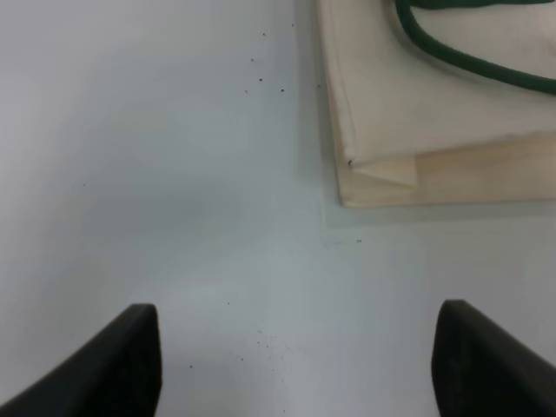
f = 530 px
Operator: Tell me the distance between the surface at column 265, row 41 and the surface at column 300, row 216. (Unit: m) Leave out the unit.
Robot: 0.194
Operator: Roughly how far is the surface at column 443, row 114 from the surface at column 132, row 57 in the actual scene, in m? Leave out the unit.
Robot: 0.281
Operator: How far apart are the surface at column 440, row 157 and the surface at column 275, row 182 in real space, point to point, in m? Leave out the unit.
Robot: 0.134
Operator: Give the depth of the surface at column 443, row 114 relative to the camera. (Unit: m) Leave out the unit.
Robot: 0.418
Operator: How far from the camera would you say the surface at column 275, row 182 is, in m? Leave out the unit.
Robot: 0.425
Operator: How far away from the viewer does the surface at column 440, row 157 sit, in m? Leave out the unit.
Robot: 0.426
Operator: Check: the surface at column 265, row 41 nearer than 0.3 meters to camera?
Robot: no
